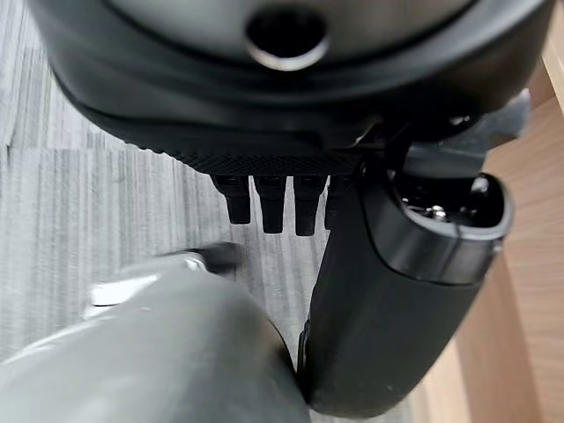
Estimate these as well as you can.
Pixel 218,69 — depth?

4.3 centimetres.

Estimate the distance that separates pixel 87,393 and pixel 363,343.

7.8 centimetres.

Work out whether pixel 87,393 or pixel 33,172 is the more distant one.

Pixel 33,172.

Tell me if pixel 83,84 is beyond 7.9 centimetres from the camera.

Nope.

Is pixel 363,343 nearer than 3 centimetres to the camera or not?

Nope.

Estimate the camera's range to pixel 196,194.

59.1 centimetres.

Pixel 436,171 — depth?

5.4 centimetres.

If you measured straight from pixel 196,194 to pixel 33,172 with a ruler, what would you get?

30.9 centimetres.

